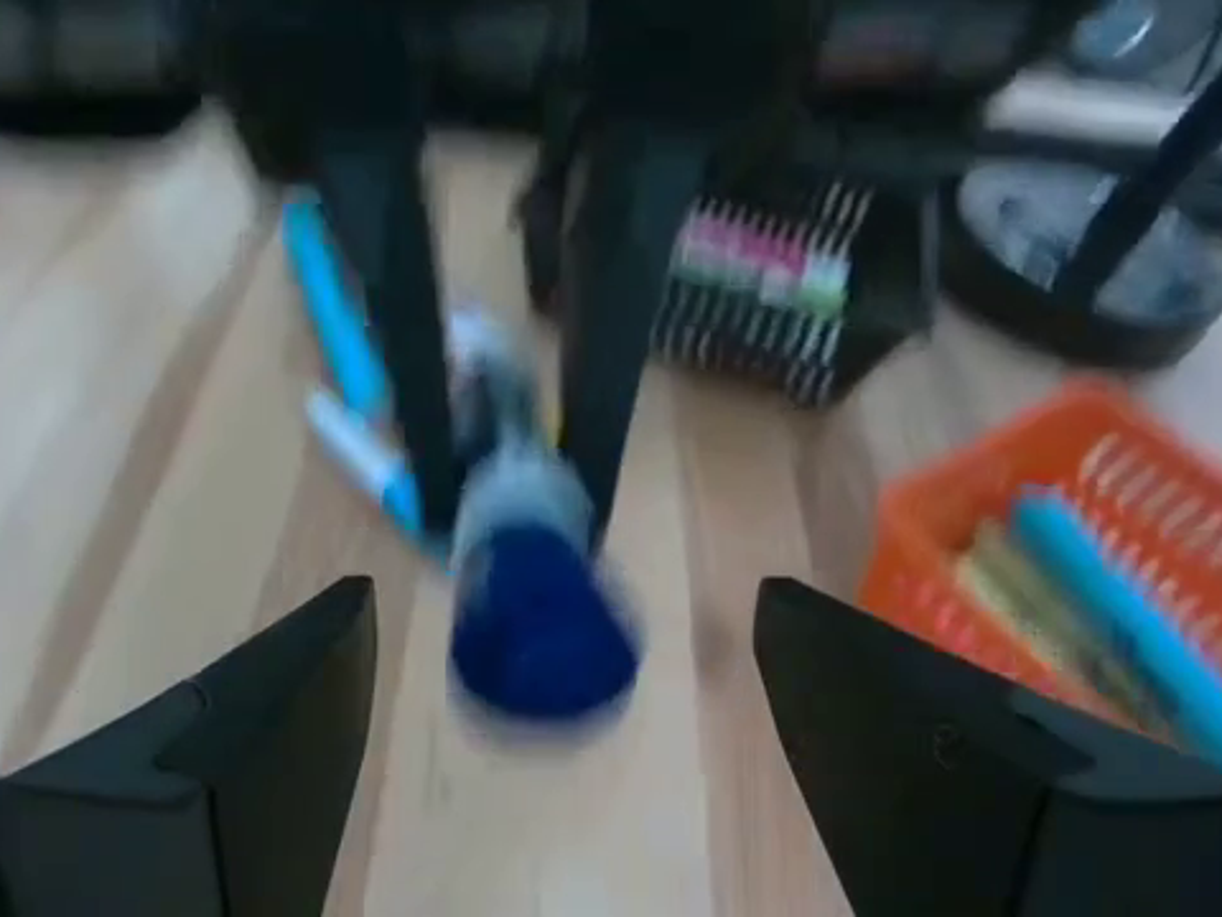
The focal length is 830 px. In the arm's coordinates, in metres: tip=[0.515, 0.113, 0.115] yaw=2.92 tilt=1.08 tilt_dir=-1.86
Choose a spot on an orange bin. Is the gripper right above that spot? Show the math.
Orange bin: pixel (1190, 531)
Spot straight below the gripper: (570, 602)
Gap right in the picture ≈ 0.217 m
Gap up in the picture ≈ 0.093 m
Picture right, in the arm's axes = (cos(yaw), sin(yaw)) = (cos(2.92), sin(2.92)) = (-0.976, 0.220)
Picture up, in the arm's axes = (-sin(yaw), cos(yaw)) = (-0.220, -0.976)
Move = gap right × picture right + gap up × picture up = 0.217 × (-0.976, 0.220) + 0.093 × (-0.220, -0.976) = (-0.232, -0.043) m
Target = tip + move = (0.515, 0.113) + (-0.232, -0.043) = (0.283, 0.070) m
Length of the move = √((-0.232)² + (-0.043)²) = 0.236 m
Lined up (within 0.02 m)? 0.236 ≥ 0.02, so no
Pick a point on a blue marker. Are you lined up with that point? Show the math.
Blue marker: pixel (329, 306)
Spot straight below the gripper: (570, 602)
Gap right in the picture ≈ -0.060 m
Gap up in the picture ≈ 0.197 m
Picture right, in the arm's axes = (cos(yaw), sin(yaw)) = (cos(2.92), sin(2.92)) = (-0.976, 0.220)
Picture up, in the arm's axes = (-sin(yaw), cos(yaw)) = (-0.220, -0.976)
Move = gap right × picture right + gap up × picture up = -0.060 × (-0.976, 0.220) + 0.197 × (-0.220, -0.976) = (0.015, -0.205) m
Target = tip + move = (0.515, 0.113) + (0.015, -0.205) = (0.530, -0.092) m
Length of the move = √(0.015² + (-0.205)²) = 0.206 m
Lined up (within 0.02 m)? 0.206 ≥ 0.02, so no
